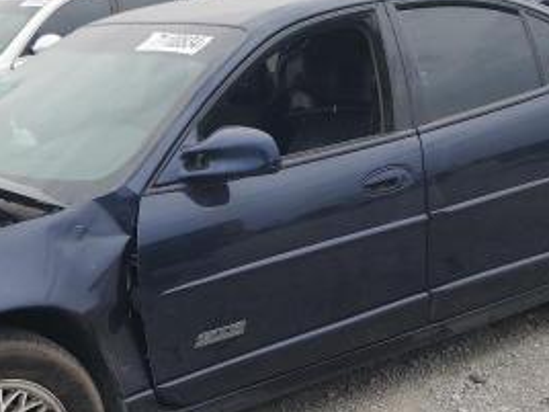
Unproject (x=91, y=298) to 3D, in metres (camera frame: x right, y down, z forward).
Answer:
(-0.58, 0.29, 3.29)

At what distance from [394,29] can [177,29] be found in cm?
83

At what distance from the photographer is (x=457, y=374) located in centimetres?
451

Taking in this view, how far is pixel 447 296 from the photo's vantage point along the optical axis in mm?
4182

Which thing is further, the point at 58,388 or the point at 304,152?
the point at 304,152

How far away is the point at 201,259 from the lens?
3.47 m

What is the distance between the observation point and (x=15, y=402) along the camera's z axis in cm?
313

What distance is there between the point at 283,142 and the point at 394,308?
76 cm

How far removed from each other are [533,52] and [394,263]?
1.24 m

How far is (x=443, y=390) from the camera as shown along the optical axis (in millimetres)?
4365

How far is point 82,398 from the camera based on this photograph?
128 inches

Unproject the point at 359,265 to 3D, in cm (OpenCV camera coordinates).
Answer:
(31, 22, 387)

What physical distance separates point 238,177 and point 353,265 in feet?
1.98

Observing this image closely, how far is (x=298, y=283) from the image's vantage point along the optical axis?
3712 mm

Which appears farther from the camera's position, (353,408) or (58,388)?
(353,408)

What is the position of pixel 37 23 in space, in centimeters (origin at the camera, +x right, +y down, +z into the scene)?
(-206, -158, 916)

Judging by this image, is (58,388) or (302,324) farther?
(302,324)

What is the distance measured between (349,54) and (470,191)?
0.70 metres

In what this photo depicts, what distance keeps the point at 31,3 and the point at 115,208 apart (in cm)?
654

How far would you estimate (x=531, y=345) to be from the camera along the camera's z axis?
4.77 m

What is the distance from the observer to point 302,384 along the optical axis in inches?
151
